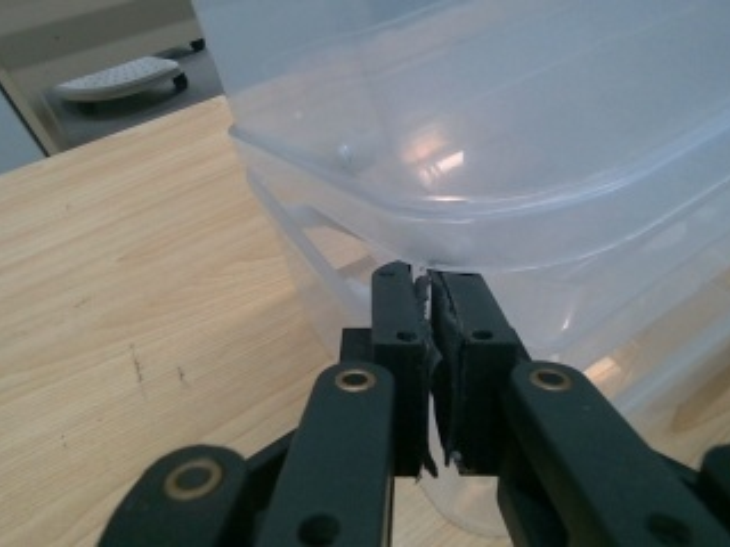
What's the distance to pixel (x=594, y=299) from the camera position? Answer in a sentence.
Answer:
Pixel (x=594, y=299) appears at a camera distance of 16.6cm.
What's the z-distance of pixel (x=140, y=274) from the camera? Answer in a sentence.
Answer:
From where the picture was taken, pixel (x=140, y=274) is about 33.3cm away.
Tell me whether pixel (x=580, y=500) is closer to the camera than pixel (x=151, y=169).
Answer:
yes
